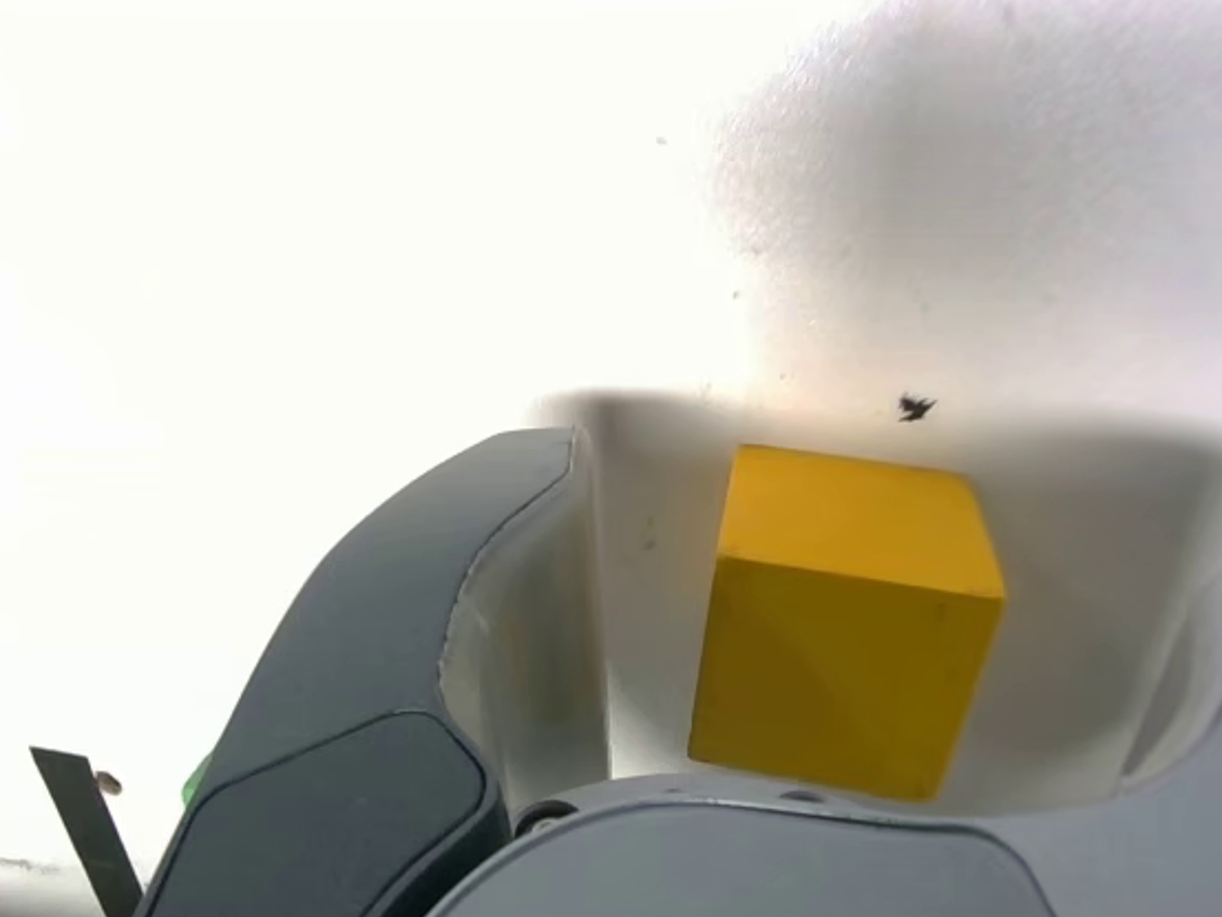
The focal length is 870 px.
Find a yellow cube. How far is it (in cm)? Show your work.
Location: (845, 626)
Opposite edges: (710, 603), (992, 646)
Span in the image = √((992 − 710)² + (646 − 603)²) = 285 px
Physical span ≈ 4.0 cm
Distance = focal length × physical span / span in the image = 870 × 4.0 / 285 = 12.2 cm
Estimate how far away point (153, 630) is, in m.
0.21
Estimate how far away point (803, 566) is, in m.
0.12
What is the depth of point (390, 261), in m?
0.16
